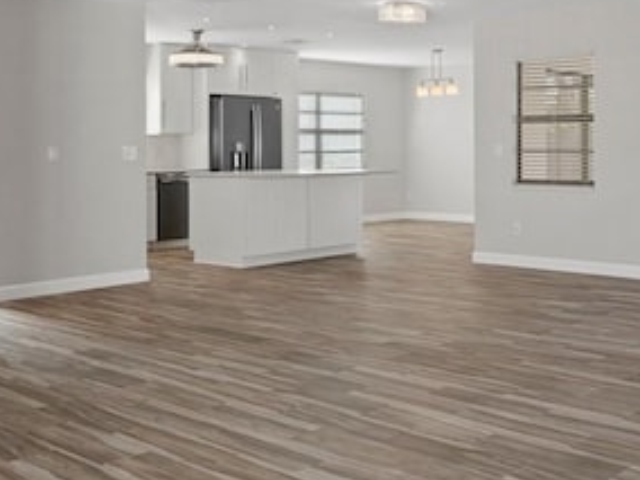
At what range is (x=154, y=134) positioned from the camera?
1208 centimetres

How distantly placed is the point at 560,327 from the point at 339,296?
83.8 inches

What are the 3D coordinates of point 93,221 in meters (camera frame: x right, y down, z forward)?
(-1.95, -0.17, 8.33)

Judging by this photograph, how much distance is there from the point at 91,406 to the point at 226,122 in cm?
810

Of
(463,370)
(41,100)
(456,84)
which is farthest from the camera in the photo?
(456,84)

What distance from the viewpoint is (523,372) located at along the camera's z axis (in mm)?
4739

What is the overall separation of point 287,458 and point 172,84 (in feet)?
29.4

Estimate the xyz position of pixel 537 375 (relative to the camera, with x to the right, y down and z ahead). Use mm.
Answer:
(1135, 706, 4680)

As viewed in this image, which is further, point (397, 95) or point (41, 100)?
point (397, 95)

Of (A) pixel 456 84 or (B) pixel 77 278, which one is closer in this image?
(B) pixel 77 278

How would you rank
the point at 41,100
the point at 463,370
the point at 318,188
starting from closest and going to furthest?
the point at 463,370, the point at 41,100, the point at 318,188

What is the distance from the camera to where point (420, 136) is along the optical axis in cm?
1512

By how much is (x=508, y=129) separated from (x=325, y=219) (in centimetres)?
227

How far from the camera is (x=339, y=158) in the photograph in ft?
48.3

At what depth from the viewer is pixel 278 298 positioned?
7.43 meters

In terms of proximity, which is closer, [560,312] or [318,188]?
[560,312]

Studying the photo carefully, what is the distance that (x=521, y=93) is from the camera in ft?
29.6

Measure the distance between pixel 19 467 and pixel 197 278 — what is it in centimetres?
515

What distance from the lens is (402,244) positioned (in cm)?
1135

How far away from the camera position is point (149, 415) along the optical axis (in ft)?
13.9

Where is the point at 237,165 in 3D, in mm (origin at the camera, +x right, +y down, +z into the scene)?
(-1068, -1001, 12382)

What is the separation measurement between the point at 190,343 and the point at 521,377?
2140mm

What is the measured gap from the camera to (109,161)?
334 inches
